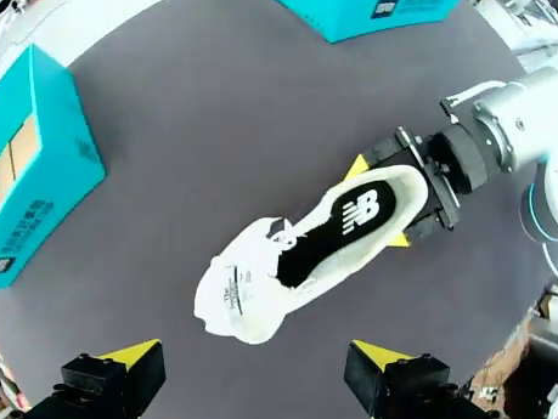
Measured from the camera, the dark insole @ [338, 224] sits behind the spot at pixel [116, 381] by 23 centimeters.
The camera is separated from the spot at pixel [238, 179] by 33 centimeters.
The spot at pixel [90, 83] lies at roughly 34 centimeters from the camera.
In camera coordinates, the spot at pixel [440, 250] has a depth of 33 centimeters.
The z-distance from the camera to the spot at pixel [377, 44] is 37 centimeters.
